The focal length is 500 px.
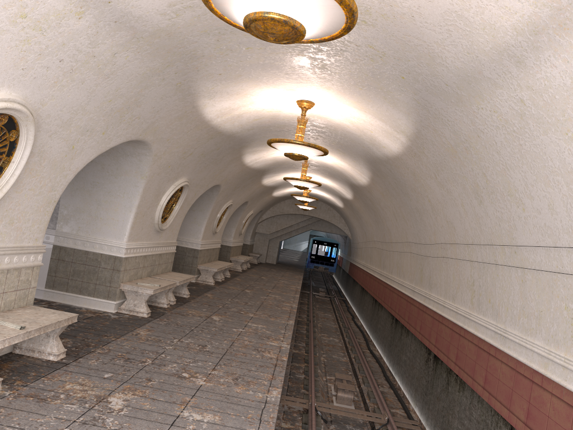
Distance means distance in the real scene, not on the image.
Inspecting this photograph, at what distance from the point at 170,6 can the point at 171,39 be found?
62 centimetres

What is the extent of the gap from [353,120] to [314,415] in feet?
15.5

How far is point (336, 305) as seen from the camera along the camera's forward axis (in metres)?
22.7

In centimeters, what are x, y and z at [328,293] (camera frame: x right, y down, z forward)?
(249, 463, 2925)

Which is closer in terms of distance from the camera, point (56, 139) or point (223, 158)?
point (56, 139)

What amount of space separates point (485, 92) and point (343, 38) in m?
1.60

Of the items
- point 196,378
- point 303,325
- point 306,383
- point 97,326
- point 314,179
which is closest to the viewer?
point 196,378

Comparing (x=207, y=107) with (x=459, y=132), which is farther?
(x=207, y=107)

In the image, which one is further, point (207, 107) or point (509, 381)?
point (207, 107)

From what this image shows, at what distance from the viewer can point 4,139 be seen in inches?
191

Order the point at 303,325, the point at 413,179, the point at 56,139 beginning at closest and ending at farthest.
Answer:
the point at 56,139 < the point at 413,179 < the point at 303,325

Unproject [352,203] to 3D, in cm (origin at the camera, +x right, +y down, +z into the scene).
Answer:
(247, -43, 1864)

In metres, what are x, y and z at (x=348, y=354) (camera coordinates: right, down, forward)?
(1.74, 3.93, 13.96)

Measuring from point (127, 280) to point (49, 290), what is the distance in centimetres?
131

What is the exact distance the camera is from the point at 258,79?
690 centimetres

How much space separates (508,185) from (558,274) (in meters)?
1.06

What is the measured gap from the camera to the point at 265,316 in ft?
35.9

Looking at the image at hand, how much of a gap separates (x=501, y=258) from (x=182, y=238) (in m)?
10.4

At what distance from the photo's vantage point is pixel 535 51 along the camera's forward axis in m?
3.48

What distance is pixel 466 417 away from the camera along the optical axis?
267 inches

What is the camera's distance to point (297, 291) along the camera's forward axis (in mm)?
16888

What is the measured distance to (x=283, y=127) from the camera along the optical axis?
9.93m

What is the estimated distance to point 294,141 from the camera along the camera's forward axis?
7480 mm
